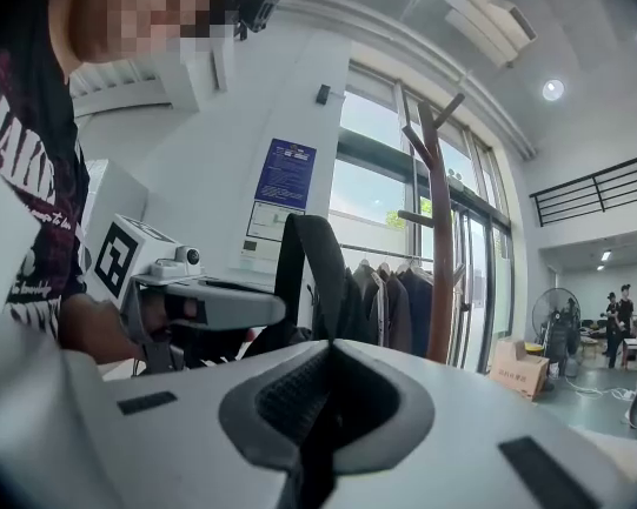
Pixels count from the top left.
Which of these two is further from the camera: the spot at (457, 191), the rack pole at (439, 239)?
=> spot at (457, 191)
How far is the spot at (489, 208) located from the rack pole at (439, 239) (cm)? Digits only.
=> 297.9
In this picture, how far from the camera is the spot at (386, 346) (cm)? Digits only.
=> 70.3
